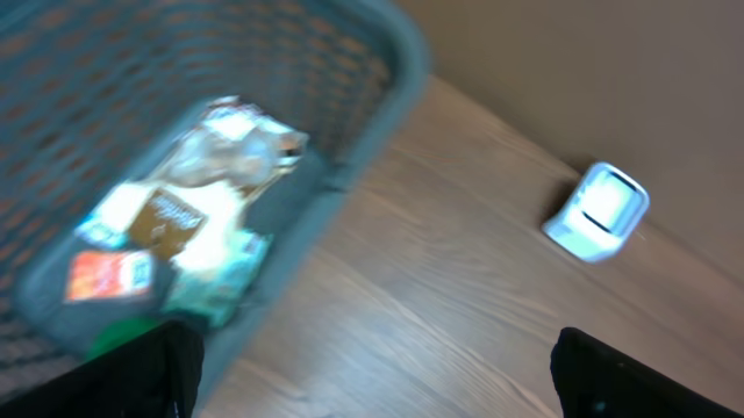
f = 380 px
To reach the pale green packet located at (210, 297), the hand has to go left.
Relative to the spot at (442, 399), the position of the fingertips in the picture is higher.
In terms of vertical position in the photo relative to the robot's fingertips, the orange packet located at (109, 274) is further up.
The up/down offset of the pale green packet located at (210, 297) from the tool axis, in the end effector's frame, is 0.20 meters down.
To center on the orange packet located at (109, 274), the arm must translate left.
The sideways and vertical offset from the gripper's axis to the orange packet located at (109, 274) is 0.29 meters left and 0.17 meters down.
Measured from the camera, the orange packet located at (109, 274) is 0.41 meters away.
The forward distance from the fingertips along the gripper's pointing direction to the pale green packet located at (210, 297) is 0.27 meters.
